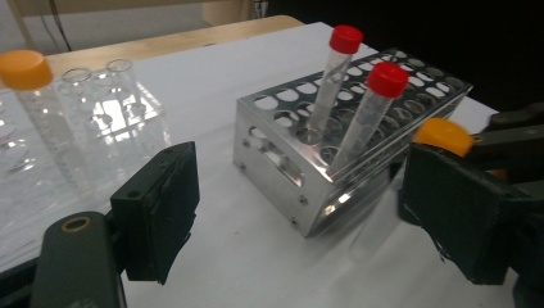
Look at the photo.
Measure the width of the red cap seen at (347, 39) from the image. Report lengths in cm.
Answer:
1.9 cm
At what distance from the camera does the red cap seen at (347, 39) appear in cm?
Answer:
18.5 cm
